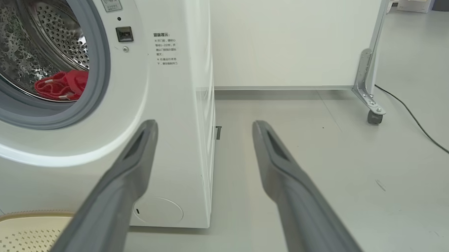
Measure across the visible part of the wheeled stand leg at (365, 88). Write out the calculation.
Real size ≈ 24.6 cm
Edge pixels: (359, 60), (374, 123)
Size in the image = √((374 − 359)² + (123 − 60)²) = 65 px
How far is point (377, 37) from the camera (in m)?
0.832
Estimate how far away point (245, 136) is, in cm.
85.8
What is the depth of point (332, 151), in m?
0.753
